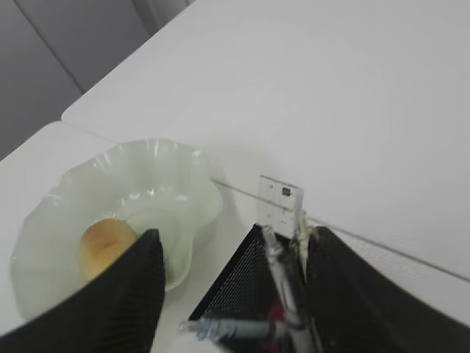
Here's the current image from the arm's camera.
- How much does the wrist need to advance for the fingertips to be even with the ruler located at column 279, row 202?
- 8.2 cm
- gripper has to go left to reach the ruler located at column 279, row 202?
- nope
